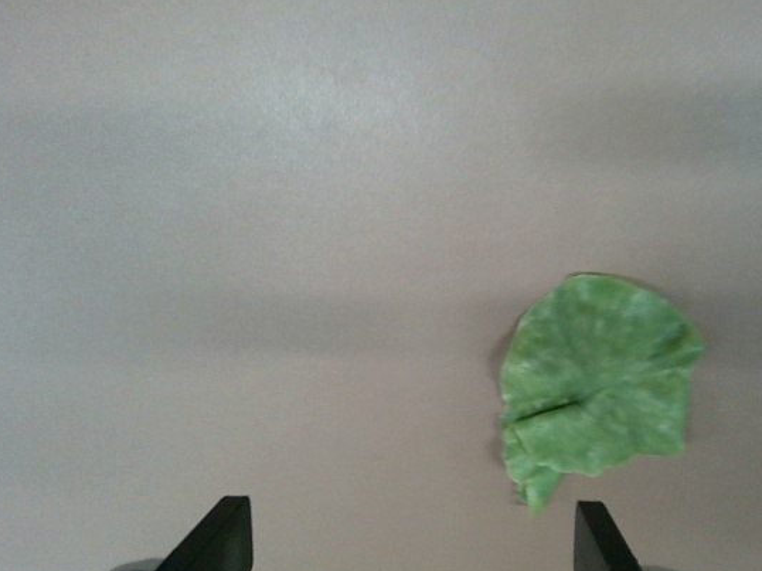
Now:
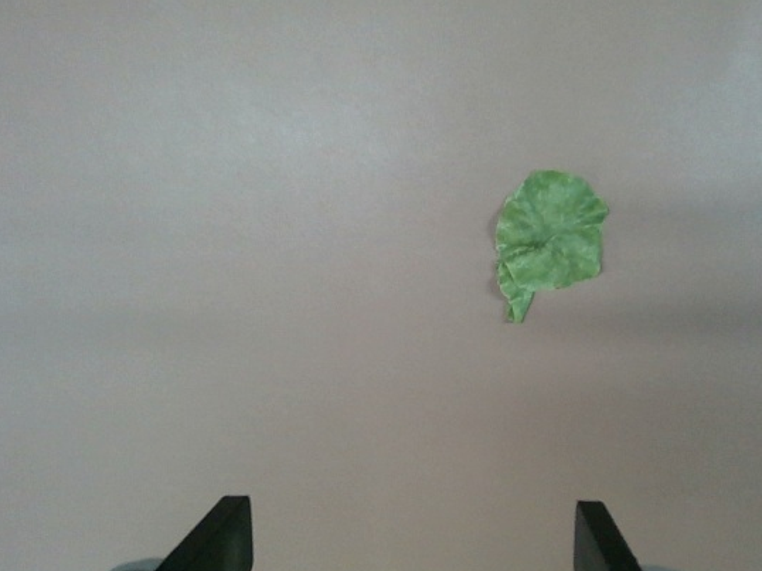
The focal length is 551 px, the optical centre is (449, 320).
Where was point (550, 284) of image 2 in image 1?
[591, 464]
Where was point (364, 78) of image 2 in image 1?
[271, 105]
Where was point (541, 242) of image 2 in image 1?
[580, 397]
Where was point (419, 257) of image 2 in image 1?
[376, 400]
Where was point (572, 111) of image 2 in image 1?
[652, 171]
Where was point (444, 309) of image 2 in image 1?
[416, 478]
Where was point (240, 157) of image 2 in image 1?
[85, 233]
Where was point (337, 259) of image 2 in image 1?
[248, 394]
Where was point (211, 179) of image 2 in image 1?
[47, 263]
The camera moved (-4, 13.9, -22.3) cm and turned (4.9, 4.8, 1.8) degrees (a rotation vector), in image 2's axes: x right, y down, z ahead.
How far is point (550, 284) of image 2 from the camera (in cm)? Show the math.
Same point in image 1: (591, 464)
Lens distortion: small
Corrected for the turn = (591, 464) rotated by (-4.9, -4.8, -1.8) degrees = (551, 509)
Parallax in y = 509 − 284 = 225 px
Pixels from centre = 509 − 320 = 189 px
Depth = (focal length × move down − pixels from centre × move ahead) / parallax = (551 × 13.9 − 189 × (-22.3)) / 225 = (7658.9 − (-4214.7)) / 225 = 11873.6 / 225 = 52.8 cm
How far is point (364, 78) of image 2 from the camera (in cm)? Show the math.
Same point in image 1: (271, 105)
Lens distortion: small
Corrected for the turn = (271, 105) rotated by (-4.9, -4.8, -1.8) degrees = (218, 158)
Parallax in x = 218 − 364 = -146 px
Pixels from centre = 218 − 449 = -231 px
Depth = (focal length × move right − pixels from centre × move ahead) / parallax = (551 × (-4) − (-231) × (-22.3)) / (-146) = (-2204 − 5151.3) / (-146) = -7355.3 / (-146) = 50.4 cm
